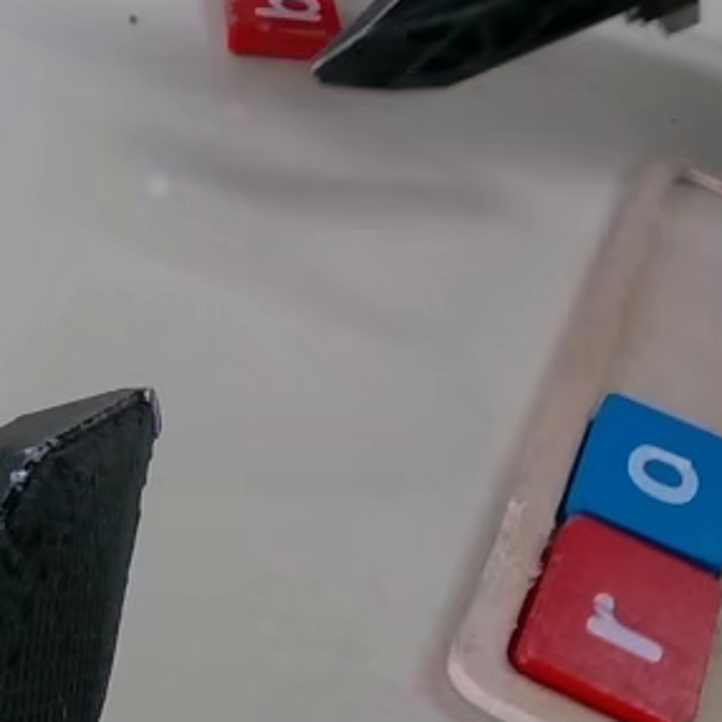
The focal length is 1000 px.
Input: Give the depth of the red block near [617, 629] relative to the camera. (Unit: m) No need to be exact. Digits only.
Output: 0.17
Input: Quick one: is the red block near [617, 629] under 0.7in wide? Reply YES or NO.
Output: NO
